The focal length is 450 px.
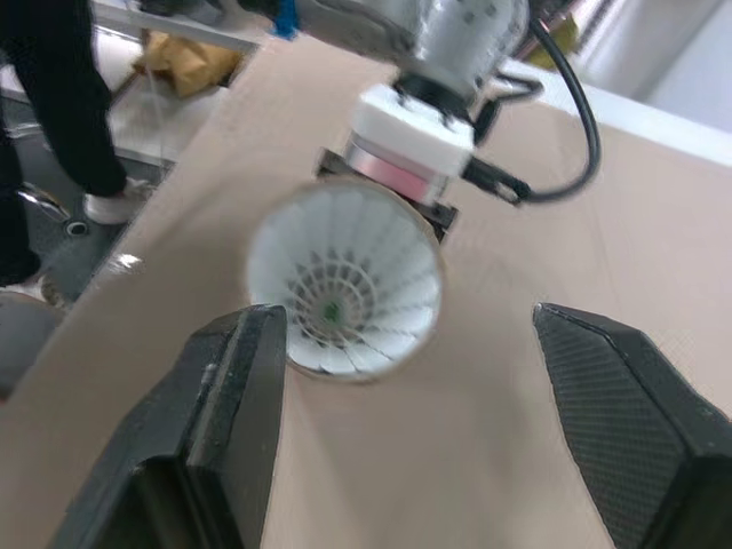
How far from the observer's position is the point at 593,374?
0.08 metres

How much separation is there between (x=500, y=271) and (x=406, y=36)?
19.5cm

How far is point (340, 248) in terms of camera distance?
186 mm

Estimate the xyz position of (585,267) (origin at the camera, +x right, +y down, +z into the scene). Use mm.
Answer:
(184, -7, 377)

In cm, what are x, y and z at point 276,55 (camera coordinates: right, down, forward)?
(-9.2, -22.1, 44.7)

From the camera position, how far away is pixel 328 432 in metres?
0.24

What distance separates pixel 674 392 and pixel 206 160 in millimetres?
335

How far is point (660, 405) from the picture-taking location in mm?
62

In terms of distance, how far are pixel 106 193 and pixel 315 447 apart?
1.02 m

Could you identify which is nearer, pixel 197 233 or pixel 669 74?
pixel 197 233

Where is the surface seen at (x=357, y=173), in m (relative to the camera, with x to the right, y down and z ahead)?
(-0.004, -0.046, 0.203)

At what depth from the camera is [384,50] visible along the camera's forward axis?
8.49 inches

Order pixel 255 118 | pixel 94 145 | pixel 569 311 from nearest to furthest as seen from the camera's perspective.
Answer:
pixel 569 311
pixel 255 118
pixel 94 145

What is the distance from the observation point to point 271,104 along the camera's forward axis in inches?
15.71

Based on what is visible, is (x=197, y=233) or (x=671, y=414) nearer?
(x=671, y=414)

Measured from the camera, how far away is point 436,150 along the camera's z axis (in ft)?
0.61

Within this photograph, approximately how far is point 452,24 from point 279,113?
0.23 m

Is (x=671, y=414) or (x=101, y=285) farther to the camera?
(x=101, y=285)

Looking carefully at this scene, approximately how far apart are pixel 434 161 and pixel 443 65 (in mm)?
53

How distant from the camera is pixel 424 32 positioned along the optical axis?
0.21 m

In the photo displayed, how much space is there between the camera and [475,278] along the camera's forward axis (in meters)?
0.33

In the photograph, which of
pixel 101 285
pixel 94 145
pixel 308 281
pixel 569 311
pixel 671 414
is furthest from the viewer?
pixel 94 145
